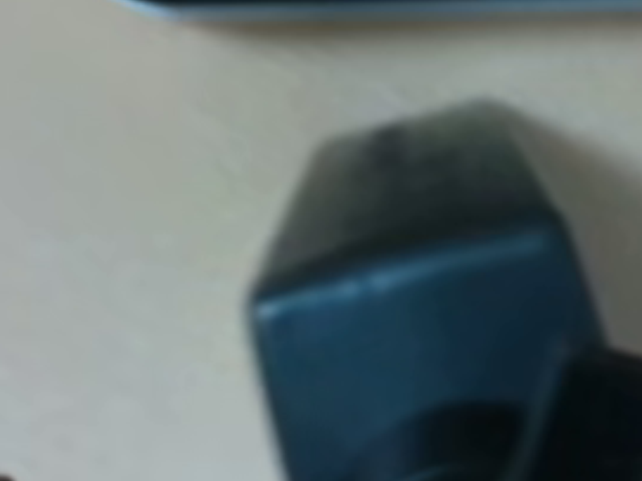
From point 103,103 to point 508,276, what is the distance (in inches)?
4.69

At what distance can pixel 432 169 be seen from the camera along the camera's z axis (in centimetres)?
17.1

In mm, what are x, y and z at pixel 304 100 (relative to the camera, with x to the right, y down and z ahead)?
(-3, -23, 236)

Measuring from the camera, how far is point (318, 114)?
9.28 inches

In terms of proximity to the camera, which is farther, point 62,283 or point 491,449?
point 62,283

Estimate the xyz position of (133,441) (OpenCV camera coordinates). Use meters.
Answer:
(-0.031, 0.034, 0.250)

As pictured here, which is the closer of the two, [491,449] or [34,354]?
[491,449]

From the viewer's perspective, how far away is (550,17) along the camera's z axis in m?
0.230

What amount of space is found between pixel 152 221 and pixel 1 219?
0.079 ft

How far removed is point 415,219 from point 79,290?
113mm

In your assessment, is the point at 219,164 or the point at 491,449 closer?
the point at 491,449

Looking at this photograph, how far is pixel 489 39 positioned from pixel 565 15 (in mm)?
13

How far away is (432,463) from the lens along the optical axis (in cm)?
12.4

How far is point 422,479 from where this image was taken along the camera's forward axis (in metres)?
0.122

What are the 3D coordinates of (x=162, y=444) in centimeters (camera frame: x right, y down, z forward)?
(-2.6, 3.4, 25.0)

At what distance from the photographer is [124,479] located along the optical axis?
252mm

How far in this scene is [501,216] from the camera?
0.450 ft

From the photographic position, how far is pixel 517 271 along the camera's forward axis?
0.438 feet

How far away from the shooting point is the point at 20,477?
0.829 feet
